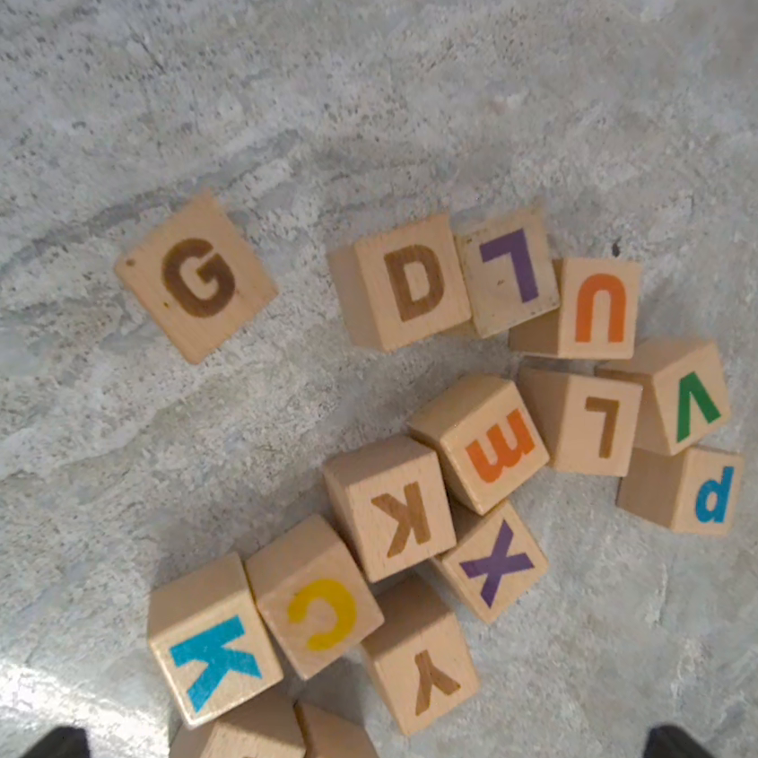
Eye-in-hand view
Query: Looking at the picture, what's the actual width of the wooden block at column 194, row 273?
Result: My estimate is 30 mm.
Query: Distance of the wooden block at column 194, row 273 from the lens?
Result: 151 mm or so.
